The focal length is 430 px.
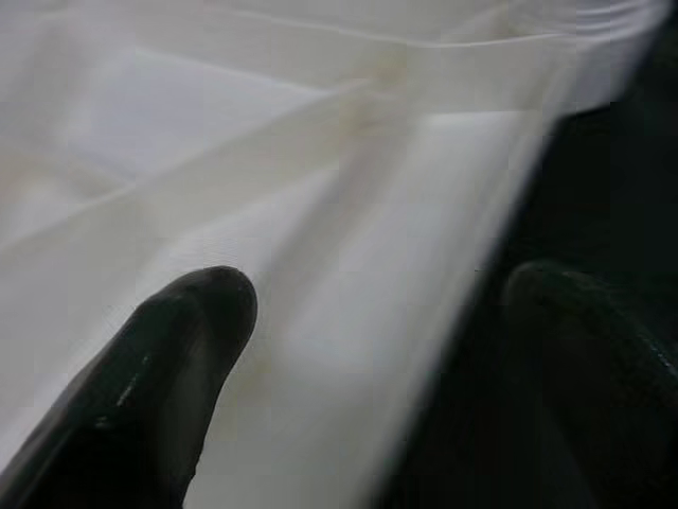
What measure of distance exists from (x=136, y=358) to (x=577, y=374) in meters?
0.07

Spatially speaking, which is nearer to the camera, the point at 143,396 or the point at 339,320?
the point at 143,396

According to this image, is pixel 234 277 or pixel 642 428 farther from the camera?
pixel 234 277

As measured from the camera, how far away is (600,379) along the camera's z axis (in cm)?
6.7

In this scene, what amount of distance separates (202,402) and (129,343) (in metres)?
0.02

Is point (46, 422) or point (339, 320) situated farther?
point (339, 320)

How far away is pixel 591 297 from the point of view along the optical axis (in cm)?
7.3

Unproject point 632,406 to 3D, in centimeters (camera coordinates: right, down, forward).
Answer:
(4.0, 2.2, 6.1)

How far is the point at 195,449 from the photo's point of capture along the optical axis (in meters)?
0.07

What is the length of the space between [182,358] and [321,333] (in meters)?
0.07

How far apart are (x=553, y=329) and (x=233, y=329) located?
60 mm

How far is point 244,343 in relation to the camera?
9.1 cm

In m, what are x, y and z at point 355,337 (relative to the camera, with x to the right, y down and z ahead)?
(0.003, 0.024, 0.123)

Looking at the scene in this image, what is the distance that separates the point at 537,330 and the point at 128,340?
0.237ft

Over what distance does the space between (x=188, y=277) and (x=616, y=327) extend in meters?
0.08

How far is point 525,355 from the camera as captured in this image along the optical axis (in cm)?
8.7

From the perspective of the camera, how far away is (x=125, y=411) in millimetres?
54

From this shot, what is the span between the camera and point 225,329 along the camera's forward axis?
0.08 meters

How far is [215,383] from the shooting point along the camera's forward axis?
0.253 ft

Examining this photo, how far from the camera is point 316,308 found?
0.13m

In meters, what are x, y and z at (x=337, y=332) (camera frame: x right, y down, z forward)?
(-0.003, 0.023, 0.126)
